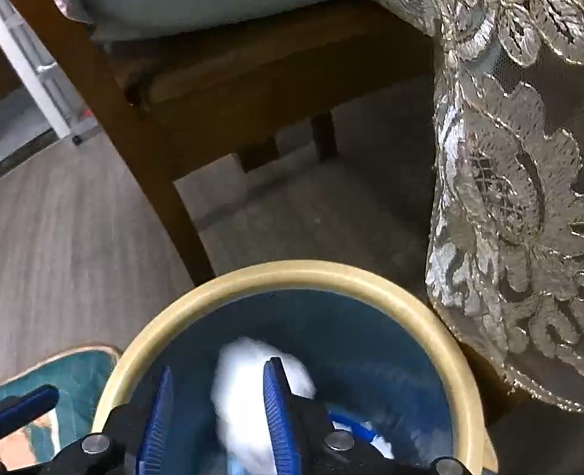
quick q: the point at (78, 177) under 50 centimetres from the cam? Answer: no
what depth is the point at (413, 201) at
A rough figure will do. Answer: 69 centimetres
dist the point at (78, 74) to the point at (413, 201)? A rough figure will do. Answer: 62 centimetres
